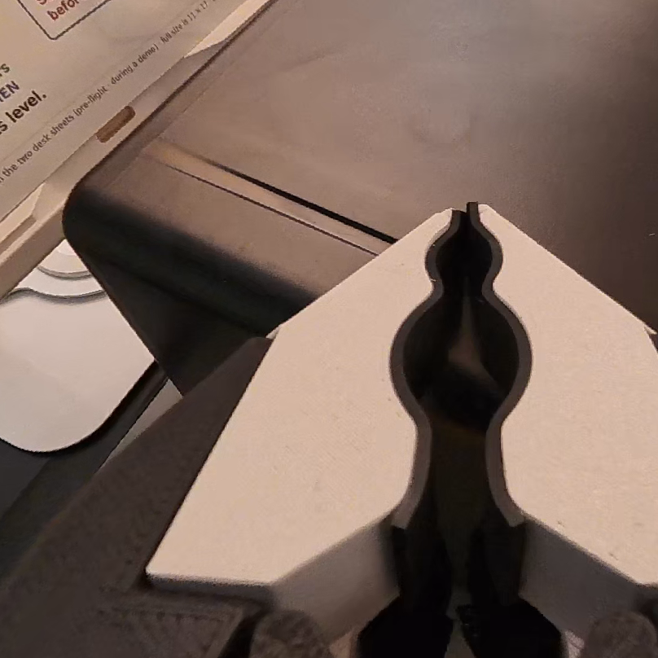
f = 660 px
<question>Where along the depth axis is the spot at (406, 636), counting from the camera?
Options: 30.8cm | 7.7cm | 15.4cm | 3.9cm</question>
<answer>30.8cm</answer>
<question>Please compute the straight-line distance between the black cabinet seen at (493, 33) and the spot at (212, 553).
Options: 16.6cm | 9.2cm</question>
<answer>16.6cm</answer>
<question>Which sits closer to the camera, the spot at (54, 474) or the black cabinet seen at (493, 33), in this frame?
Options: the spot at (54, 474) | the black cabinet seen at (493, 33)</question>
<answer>the black cabinet seen at (493, 33)</answer>
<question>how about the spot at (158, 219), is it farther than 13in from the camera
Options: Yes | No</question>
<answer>No</answer>
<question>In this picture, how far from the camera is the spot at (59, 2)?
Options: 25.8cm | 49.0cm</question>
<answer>25.8cm</answer>
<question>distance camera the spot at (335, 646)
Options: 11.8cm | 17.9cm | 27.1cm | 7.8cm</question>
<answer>7.8cm</answer>
